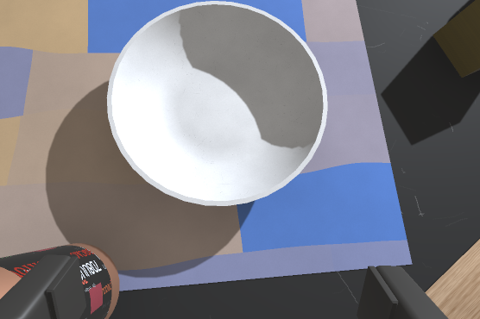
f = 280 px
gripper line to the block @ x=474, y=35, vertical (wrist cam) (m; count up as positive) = 0.087
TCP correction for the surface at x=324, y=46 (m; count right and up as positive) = 0.081, 0.079
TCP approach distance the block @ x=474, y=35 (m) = 0.155
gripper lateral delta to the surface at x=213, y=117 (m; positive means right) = -0.009
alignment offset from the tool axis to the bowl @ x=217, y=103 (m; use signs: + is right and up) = -0.007, 0.038
